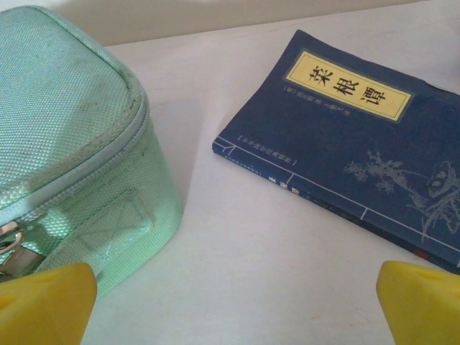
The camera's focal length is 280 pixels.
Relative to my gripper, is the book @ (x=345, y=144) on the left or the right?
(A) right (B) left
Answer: A
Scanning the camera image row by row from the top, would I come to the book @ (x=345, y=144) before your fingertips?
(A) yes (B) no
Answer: A
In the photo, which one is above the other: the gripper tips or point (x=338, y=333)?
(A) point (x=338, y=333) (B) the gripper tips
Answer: B
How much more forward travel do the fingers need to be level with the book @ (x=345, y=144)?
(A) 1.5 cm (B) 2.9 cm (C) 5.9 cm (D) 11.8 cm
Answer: D
